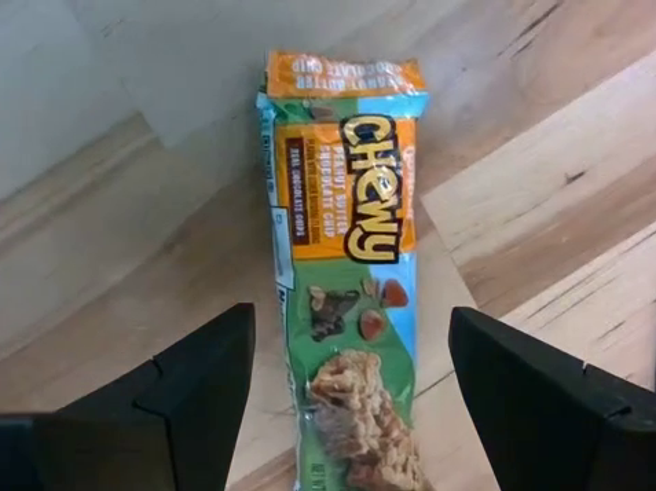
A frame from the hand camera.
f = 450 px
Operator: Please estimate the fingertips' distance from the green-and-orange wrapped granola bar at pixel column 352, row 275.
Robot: Something like 15 millimetres.
